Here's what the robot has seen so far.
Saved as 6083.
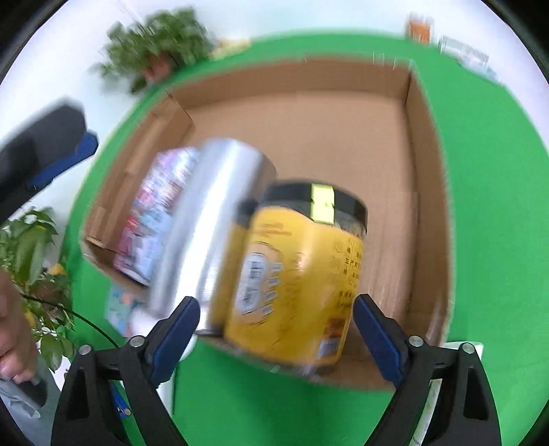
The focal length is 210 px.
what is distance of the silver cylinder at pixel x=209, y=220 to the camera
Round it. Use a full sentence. The camera sees the silver cylinder at pixel x=209, y=220 at a depth of 0.18 meters.
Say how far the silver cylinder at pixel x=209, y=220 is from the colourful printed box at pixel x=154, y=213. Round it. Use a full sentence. The actual distance between the silver cylinder at pixel x=209, y=220 and the colourful printed box at pixel x=154, y=213 is close to 0.15 meters.
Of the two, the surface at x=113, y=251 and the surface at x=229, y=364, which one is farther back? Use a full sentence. Between the surface at x=113, y=251 and the surface at x=229, y=364, the one lying at greater depth is the surface at x=113, y=251.
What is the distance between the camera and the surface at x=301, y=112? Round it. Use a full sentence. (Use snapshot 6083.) The distance from the camera to the surface at x=301, y=112 is 0.29 meters.
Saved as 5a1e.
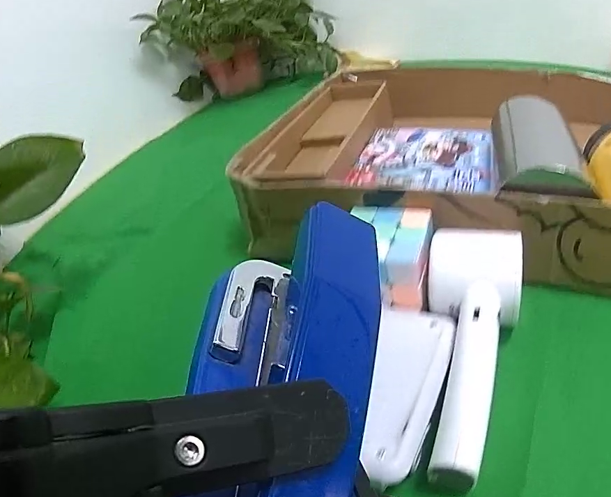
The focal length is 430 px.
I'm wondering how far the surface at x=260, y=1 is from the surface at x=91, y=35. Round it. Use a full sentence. The estimated distance from the surface at x=260, y=1 to the surface at x=91, y=35 is 0.38 meters.
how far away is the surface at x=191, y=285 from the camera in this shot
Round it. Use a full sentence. The distance from the camera to the surface at x=191, y=285 comes out to 0.40 meters.
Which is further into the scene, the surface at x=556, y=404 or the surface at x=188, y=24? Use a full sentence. Measured from the camera, the farther of the surface at x=556, y=404 and the surface at x=188, y=24 is the surface at x=188, y=24.
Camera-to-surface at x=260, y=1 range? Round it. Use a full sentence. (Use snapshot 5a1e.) The surface at x=260, y=1 sits 0.89 meters from the camera.
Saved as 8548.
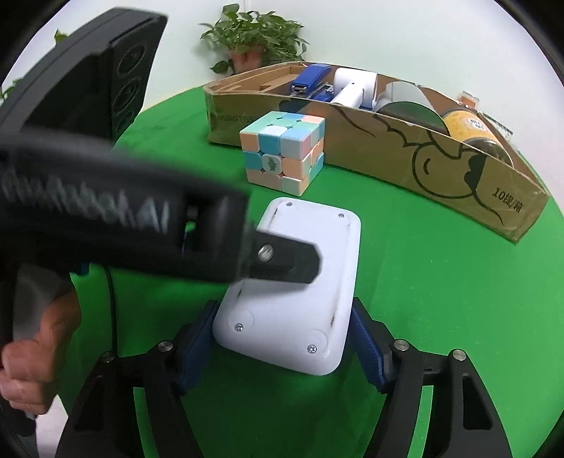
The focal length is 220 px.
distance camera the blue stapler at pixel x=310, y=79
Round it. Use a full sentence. Looking through the camera, the blue stapler at pixel x=310, y=79 is about 0.22 meters away.
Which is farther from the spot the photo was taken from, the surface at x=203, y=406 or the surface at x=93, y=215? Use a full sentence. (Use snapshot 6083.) Of the surface at x=203, y=406 and the surface at x=93, y=215, the more remote from the camera is the surface at x=93, y=215.
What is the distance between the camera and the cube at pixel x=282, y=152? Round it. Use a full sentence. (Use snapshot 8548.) The camera is separated from the cube at pixel x=282, y=152 by 0.16 meters.
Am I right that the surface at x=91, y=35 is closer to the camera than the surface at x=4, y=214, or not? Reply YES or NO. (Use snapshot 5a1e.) NO
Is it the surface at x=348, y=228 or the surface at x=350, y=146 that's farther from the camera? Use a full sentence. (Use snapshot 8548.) Between the surface at x=348, y=228 and the surface at x=350, y=146, the more distant from the lens is the surface at x=350, y=146.
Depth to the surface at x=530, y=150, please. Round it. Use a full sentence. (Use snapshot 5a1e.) The distance from the camera to the surface at x=530, y=150 comes out to 0.29 meters.
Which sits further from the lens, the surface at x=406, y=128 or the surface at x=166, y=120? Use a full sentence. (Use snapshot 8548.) Seen from the camera, of the surface at x=166, y=120 and the surface at x=406, y=128 the further one is the surface at x=166, y=120.
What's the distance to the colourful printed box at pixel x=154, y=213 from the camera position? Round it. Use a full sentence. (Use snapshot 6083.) The distance from the camera to the colourful printed box at pixel x=154, y=213 is 0.27 meters.
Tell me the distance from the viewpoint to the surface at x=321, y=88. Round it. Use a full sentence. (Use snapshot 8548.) Relative to the camera, the surface at x=321, y=88 sits at a depth of 0.25 meters.
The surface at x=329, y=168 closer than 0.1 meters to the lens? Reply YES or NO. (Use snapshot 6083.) NO
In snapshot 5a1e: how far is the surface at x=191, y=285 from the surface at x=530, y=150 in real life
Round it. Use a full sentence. The straight-line distance between the surface at x=530, y=150 and the surface at x=191, y=285 is 0.32 meters.
